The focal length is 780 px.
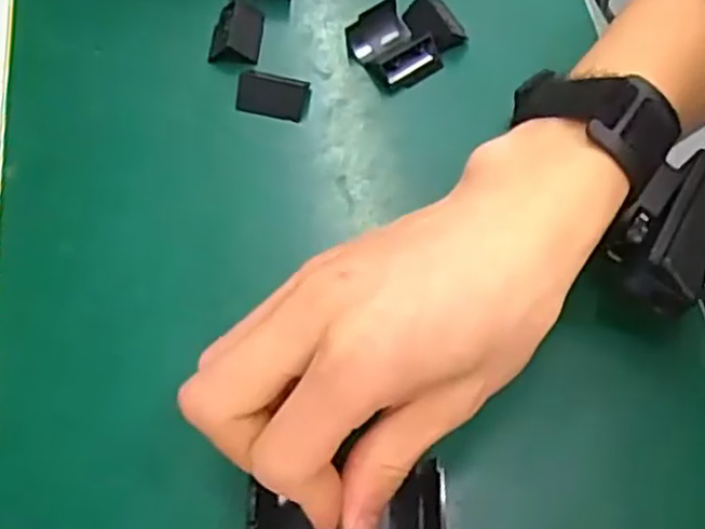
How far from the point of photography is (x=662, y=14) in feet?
0.96

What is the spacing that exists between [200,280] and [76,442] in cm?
7.9

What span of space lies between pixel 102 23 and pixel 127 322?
0.584 ft

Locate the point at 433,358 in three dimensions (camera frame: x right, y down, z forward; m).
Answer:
(0.024, 0.028, 0.228)

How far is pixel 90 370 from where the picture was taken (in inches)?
12.66

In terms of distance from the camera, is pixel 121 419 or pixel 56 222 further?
pixel 56 222

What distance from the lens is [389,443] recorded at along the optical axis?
256mm

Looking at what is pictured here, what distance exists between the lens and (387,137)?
37.4cm

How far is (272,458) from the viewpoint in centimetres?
23.3

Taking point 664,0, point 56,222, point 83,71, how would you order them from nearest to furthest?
point 664,0 < point 56,222 < point 83,71

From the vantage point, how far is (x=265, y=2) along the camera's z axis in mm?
407

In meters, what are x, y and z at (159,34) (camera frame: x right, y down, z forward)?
(-0.100, -0.120, 0.411)

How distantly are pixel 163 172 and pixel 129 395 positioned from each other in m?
0.11

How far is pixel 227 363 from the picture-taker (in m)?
0.24

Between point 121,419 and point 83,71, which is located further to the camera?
point 83,71

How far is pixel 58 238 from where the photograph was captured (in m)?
0.36

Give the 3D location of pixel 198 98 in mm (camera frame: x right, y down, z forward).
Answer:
(-75, -81, 387)

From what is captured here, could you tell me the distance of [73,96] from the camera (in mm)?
393

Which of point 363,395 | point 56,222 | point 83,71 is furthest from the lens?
point 83,71

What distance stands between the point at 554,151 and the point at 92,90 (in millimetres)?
241

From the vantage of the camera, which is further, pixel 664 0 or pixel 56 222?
pixel 56 222

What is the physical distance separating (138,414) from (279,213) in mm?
104

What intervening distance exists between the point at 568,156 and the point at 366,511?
13.8 cm
